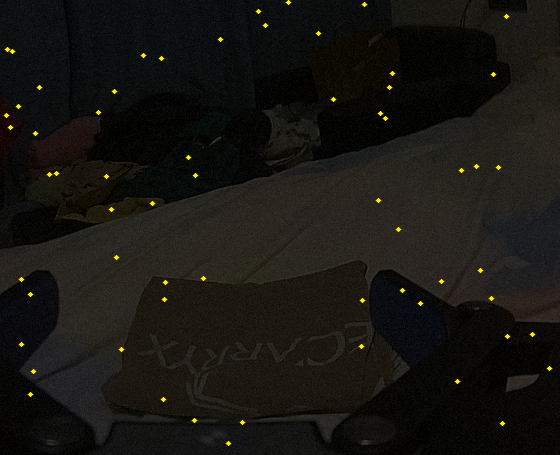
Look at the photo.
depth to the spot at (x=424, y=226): 70.7 cm.
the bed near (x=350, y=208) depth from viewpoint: 78.2 cm.
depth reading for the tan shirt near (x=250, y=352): 50.6 cm.
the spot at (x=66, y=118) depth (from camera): 159.1 cm.
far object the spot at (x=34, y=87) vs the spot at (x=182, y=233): The spot at (x=34, y=87).
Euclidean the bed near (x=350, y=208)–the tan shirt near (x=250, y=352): 33.9 cm.
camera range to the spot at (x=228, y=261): 70.9 cm.
